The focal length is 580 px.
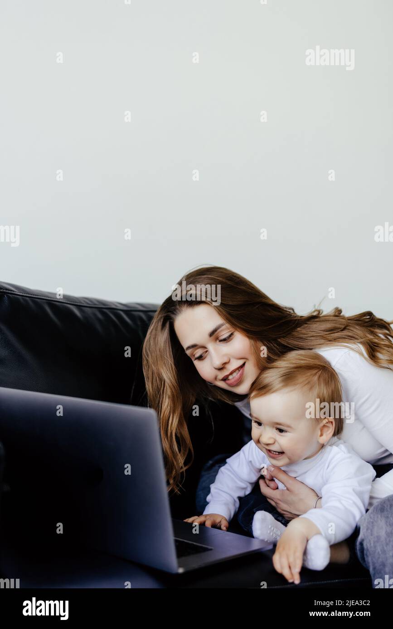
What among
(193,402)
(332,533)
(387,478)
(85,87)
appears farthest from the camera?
(85,87)

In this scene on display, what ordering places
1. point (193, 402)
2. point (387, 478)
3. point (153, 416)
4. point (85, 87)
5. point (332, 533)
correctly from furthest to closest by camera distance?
point (85, 87), point (193, 402), point (387, 478), point (332, 533), point (153, 416)

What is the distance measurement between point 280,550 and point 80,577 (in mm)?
357

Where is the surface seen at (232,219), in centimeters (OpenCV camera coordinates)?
(14, -37, 223)

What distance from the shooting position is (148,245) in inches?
84.9

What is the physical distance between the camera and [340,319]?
1675 millimetres

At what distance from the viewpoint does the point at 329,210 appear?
229 centimetres

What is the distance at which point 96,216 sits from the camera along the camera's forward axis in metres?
2.10

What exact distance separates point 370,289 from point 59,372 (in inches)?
54.0

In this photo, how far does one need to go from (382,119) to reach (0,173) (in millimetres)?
1482

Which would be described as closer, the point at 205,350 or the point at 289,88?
the point at 205,350

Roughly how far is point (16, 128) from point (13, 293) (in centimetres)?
77

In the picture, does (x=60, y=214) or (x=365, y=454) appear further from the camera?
(x=60, y=214)

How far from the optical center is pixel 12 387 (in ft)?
4.65

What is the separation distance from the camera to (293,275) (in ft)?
7.49

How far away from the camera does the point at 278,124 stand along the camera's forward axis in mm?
2248

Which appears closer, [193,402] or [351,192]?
[193,402]

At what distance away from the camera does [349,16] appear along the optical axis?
227 centimetres

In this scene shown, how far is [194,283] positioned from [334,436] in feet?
1.86

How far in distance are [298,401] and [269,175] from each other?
1.16m

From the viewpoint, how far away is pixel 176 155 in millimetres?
2172

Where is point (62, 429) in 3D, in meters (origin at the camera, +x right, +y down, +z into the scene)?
(-0.24, 0.20, 1.03)

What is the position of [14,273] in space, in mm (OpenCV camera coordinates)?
(-631, -142, 2002)
